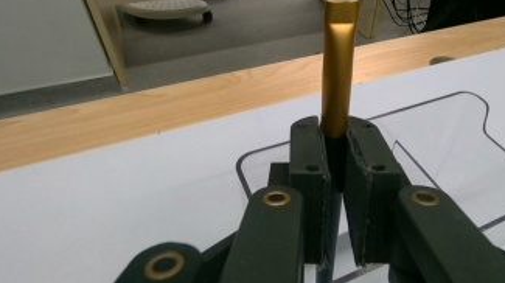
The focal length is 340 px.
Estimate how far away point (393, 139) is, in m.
0.172
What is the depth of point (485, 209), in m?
0.175
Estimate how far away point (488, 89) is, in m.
0.354
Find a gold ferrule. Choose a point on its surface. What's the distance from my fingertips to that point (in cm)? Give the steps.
Where the fingertips would meet: pixel (325, 148), depth ≈ 11.4 cm
Gold ferrule: pixel (341, 13), depth ≈ 8.8 cm
Ahead = object depth - fingertip depth = 8.8 - 11.4 = -2.6 cm
Right of the fingertips ≈ 0.2 cm
Down from the fingertips ≈ -3.7 cm
Distance = sqrt(ahead^2 + right^2 + down^2) = sqrt((-2.6)^2 + 0.2^2 + (-3.7)^2) = 4.5 cm
